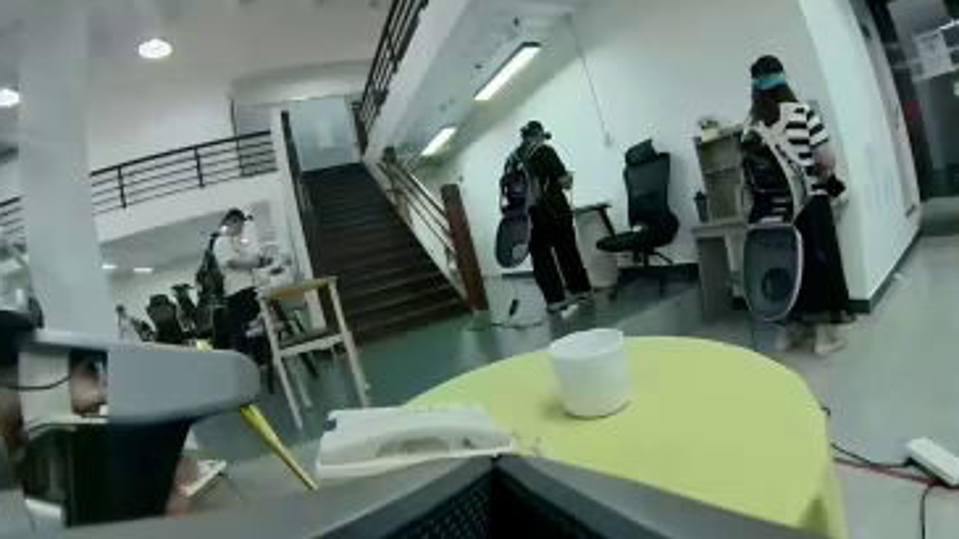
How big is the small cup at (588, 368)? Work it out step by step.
True size: about 12.4 cm
Edge pixels: (585, 330), (592, 416)
Apparent size = sqrt((592 - 585)^2 + (416 - 330)^2) = 86 px
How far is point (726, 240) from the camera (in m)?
2.784
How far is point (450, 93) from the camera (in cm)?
502.6
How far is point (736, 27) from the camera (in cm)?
226.6
